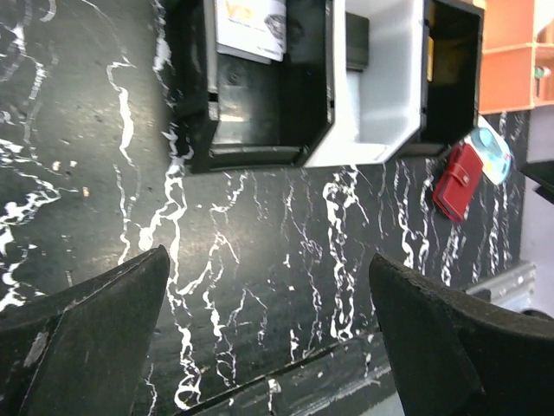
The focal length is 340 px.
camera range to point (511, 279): 699 mm
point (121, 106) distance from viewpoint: 281 mm
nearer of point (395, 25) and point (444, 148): Point (395, 25)
